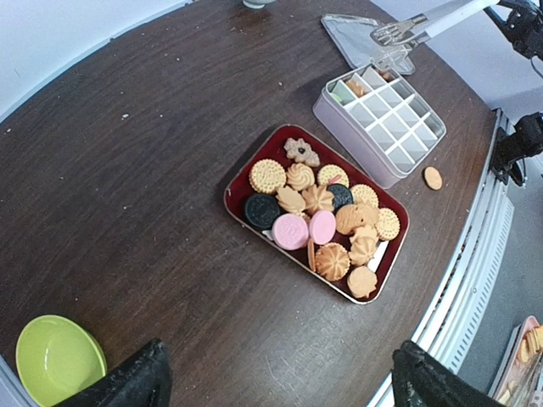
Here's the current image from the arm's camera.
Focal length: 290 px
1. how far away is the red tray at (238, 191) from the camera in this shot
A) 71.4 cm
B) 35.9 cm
B
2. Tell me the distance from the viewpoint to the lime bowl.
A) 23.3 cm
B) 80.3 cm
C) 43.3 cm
A
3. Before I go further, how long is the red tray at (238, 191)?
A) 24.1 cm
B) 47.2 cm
A
